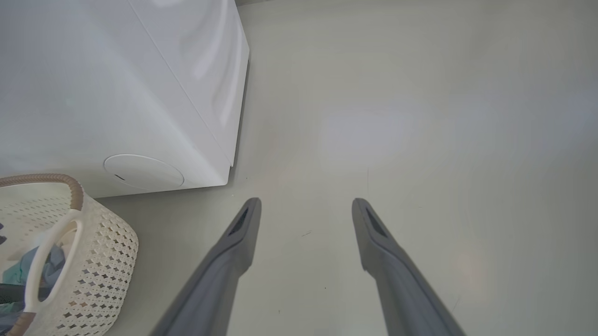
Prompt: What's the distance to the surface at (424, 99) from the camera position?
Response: 44.1 cm

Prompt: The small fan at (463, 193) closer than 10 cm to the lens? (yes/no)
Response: not in the image

